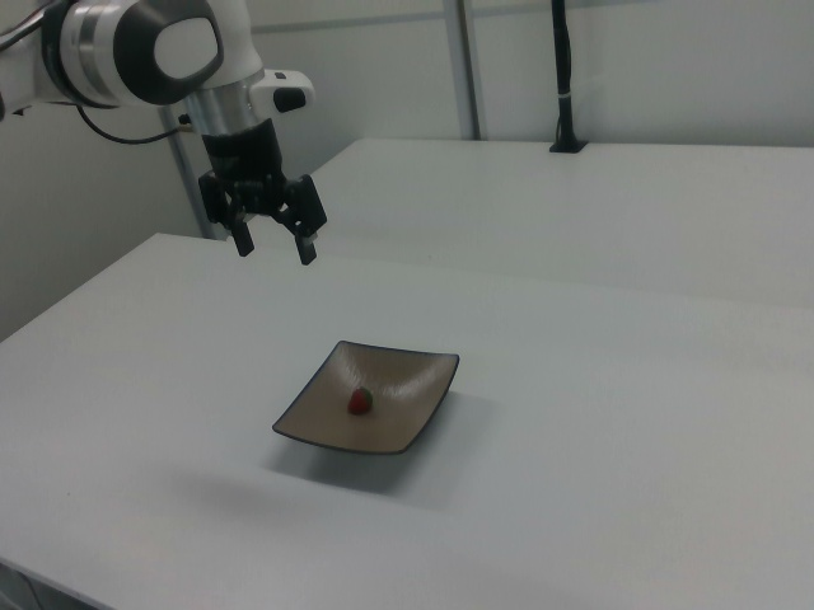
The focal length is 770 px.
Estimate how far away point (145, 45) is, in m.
0.647
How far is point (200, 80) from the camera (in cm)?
70.3
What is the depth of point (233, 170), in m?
0.802
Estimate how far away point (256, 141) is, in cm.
79.3
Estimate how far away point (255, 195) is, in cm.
83.2
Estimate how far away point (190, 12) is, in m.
0.674
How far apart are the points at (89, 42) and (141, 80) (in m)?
0.054
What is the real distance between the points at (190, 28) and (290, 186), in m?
0.192
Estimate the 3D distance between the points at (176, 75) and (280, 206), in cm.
20.9
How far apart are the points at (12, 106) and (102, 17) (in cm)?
11.6
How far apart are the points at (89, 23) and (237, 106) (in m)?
0.152
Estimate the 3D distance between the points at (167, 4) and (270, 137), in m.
0.177
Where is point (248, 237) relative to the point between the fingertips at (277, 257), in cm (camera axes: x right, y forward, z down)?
-3.8, 1.6, -2.5
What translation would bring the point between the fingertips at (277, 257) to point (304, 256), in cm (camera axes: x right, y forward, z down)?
3.6, -3.7, 0.1
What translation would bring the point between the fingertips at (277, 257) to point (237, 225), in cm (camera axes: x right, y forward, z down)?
-4.7, -0.2, -3.7
